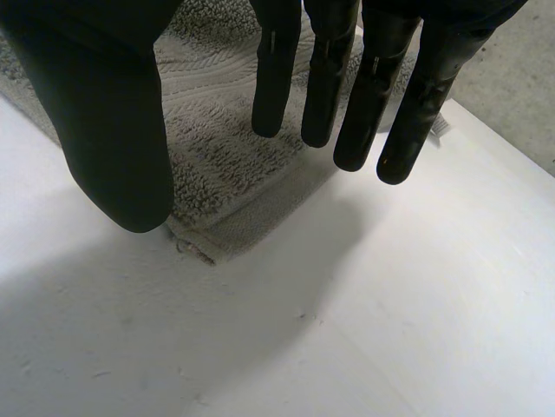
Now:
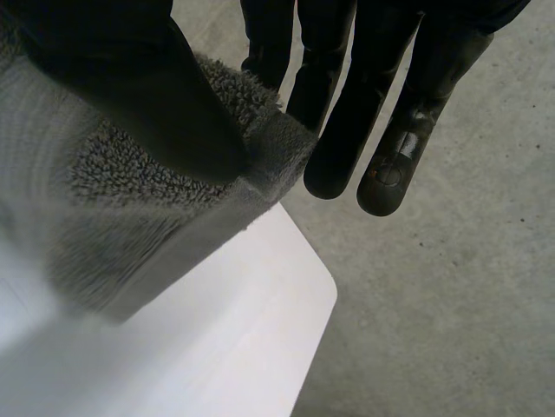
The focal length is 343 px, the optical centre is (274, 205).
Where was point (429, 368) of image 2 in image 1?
out of view
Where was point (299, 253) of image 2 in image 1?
out of view
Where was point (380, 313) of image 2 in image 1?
out of view
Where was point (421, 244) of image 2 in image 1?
out of view
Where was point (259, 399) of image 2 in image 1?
out of view
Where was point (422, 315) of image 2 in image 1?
out of view
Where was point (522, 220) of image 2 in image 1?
out of view
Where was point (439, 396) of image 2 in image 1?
out of view
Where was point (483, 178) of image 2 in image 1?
out of view
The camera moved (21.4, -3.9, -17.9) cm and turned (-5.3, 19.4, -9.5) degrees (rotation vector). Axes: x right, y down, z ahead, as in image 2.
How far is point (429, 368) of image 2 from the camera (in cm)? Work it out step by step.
Same point in image 1: out of view, so can't triangulate
Depth ≈ 78.4 cm
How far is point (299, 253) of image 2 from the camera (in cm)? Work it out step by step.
Same point in image 1: out of view, so can't triangulate
Depth ≈ 73.6 cm
